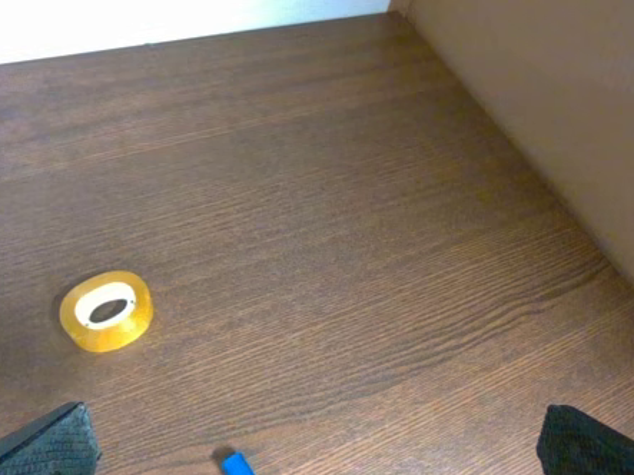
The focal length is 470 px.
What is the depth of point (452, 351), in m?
0.365
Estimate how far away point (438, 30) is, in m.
0.566
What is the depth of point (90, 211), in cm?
37.6
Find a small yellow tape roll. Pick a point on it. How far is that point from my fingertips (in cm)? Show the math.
Where the fingertips would meet: pixel (319, 426), depth ≈ 9.5 cm
Small yellow tape roll: pixel (100, 335), depth ≈ 31.1 cm
Ahead = object depth − fingertip depth = 31.1 − 9.5 = 21.6 cm
Right of the fingertips ≈ -14.7 cm
Down from the fingertips ≈ 1.9 cm
Straight-line distance = √(ahead² + right² + down²) = √(21.6² + (-14.7)² + 1.9²) = 26.2 cm
